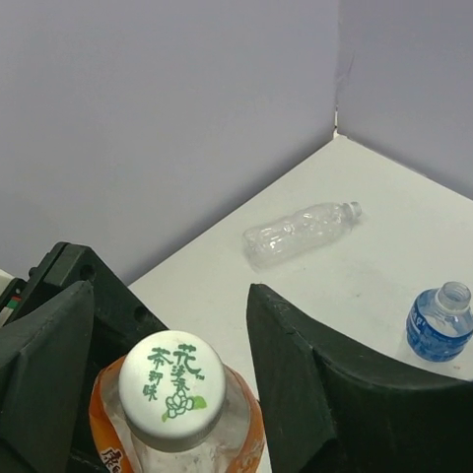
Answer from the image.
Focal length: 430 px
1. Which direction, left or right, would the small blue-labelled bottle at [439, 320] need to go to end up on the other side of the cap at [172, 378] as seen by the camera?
Left
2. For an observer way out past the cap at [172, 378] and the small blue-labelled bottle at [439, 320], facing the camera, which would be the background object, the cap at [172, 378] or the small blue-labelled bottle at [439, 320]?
The cap
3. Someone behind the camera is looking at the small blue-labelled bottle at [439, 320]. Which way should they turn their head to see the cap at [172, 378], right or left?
Left
